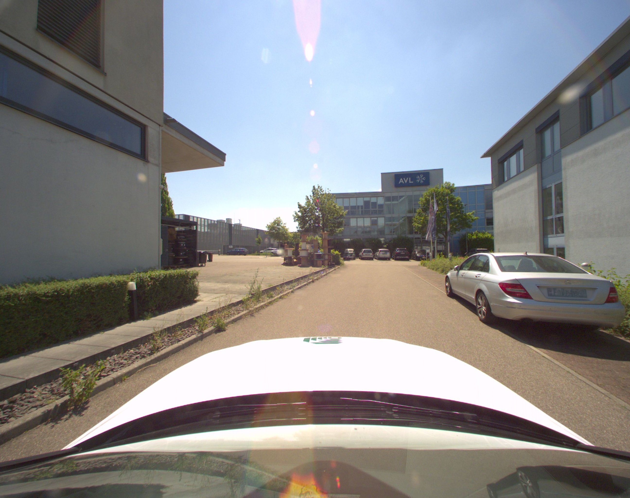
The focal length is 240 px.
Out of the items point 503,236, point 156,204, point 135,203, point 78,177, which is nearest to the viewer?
point 78,177

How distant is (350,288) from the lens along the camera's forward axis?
9.52 meters

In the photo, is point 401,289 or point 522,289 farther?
point 401,289

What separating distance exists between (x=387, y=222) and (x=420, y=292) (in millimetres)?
34420

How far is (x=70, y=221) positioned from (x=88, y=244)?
527 millimetres

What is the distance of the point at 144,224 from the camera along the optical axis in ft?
19.8

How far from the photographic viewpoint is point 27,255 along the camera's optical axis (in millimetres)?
3991

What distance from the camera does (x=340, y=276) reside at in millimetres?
13818

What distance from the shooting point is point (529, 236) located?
14151mm

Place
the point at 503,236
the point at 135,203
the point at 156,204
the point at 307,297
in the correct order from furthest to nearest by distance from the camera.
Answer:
1. the point at 503,236
2. the point at 307,297
3. the point at 156,204
4. the point at 135,203

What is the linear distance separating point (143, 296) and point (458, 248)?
1687 inches

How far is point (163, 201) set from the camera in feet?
21.3

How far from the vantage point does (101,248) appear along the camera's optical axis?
5086 millimetres

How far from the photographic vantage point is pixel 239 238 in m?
74.4

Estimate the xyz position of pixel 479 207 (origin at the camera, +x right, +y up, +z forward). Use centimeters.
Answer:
(2568, 636, 3780)

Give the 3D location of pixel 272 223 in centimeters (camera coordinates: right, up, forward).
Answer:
(-845, 420, 4209)

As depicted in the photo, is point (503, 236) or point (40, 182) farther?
point (503, 236)

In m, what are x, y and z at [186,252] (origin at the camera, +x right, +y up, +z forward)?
(-10.60, -0.40, 18.81)

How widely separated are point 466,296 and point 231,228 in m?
71.4

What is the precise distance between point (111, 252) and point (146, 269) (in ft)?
3.09

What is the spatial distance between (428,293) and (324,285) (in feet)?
13.7

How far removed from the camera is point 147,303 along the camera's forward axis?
16.4 feet

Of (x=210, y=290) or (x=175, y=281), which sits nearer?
(x=175, y=281)
